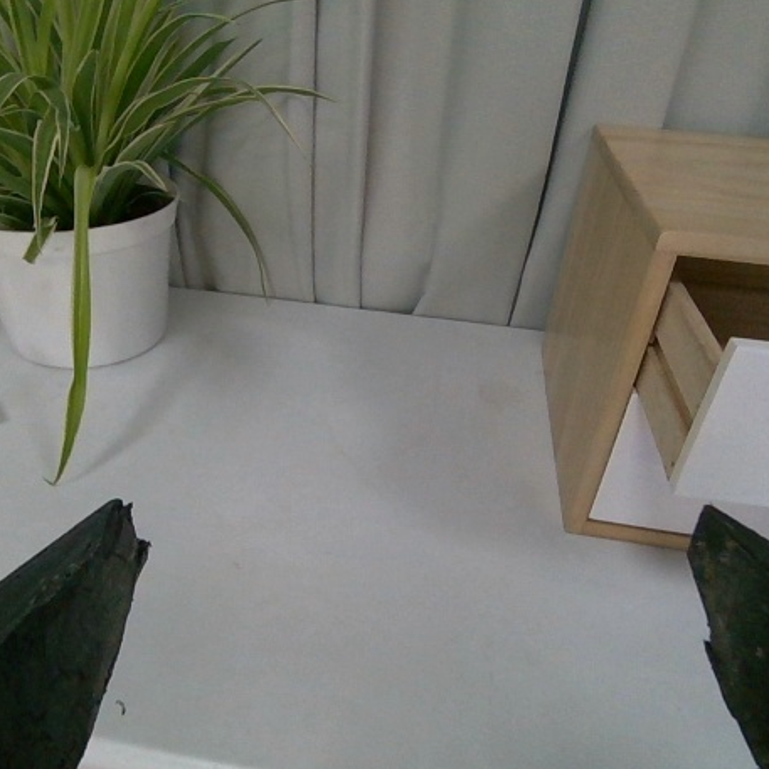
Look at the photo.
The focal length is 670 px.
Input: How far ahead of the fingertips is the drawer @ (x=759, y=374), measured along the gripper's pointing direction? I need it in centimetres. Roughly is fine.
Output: 16 cm.
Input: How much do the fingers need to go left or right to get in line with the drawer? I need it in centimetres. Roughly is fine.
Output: Right 16 cm.
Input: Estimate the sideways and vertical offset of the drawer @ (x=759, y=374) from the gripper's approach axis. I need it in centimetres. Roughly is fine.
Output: Right 16 cm and down 5 cm.
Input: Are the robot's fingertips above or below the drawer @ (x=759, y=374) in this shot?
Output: Below.
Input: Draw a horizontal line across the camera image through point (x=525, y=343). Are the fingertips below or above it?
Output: Below.
